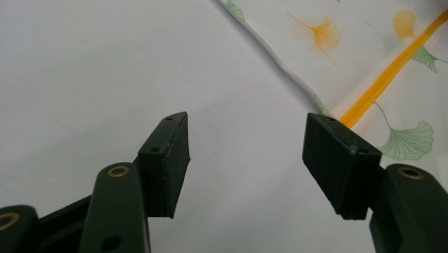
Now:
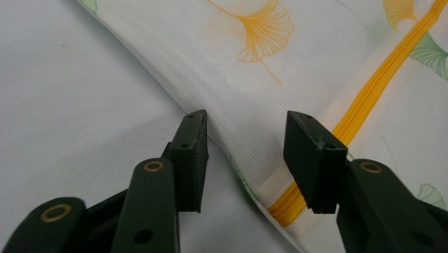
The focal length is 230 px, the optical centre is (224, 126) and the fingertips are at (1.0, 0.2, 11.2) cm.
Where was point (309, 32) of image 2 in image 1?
[349, 39]
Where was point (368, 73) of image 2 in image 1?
[385, 65]
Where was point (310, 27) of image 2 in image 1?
[350, 36]
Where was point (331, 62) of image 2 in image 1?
[363, 57]
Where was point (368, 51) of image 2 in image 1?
[385, 53]
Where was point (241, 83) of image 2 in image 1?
[313, 63]
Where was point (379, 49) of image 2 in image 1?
[392, 52]
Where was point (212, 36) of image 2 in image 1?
[296, 36]
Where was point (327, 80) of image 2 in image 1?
[361, 66]
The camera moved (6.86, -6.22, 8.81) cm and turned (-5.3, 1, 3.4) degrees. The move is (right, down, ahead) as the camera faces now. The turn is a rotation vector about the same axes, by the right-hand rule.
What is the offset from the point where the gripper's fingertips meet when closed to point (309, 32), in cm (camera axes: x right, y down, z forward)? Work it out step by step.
Match in image 1: (349, 39)
Lens distortion: small
Corrected for the turn = (349, 39) rotated by (5.3, -1, -3.4) degrees = (343, 7)
Disparity in x = 343 - 309 = 34 px
Pixels from centre = 343 - 224 = 119 px
Depth = (focal length * move right - pixels from centre * move ahead) / disparity = (230 * 6.86 - 119 * 8.81) / 34 = (1577.8 - 1048.39) / 34 = 529.41 / 34 = 15.6 cm
Right of the camera = (x - centre x) * depth / focal length = (309 - 224) * 15.6 / 230 = 5.8 cm
Down from the camera = (y - centre y) * depth / focal length = (32 - 126) * 15.6 / 230 = -6.4 cm
From the fingertips = (right, down, depth) - fingertips = (5.8, -6.4, 15.6) - (1.0, 0.2, 11.2) = (4.8, -6.6, 4.4) cm
Between the fingers? no
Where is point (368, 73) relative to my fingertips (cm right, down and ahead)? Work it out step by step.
Match in image 1: (385, 65)
Lens distortion: small
Corrected for the turn = (385, 65) rotated by (5.3, -1, -3.4) degrees = (379, 33)
Disparity in y = 33 - 73 = -40 px
Pixels from centre = 33 - 126 = -93 px
Depth = (focal length * move down - pixels from centre * move ahead) / disparity = (230 * (-6.22) - (-93) * 8.81) / (-40) = (-1430.6 - (-819.33)) / (-40) = -611.27 / (-40) = 15.3 cm
Right of the camera = (x - centre x) * depth / focal length = (368 - 224) * 15.3 / 230 = 9.6 cm
Down from the camera = (y - centre y) * depth / focal length = (73 - 126) * 15.3 / 230 = -3.5 cm
From the fingertips = (right, down, depth) - fingertips = (9.6, -3.5, 15.3) - (1.0, 0.2, 11.2) = (8.6, -3.7, 4.1) cm
Between the fingers? no
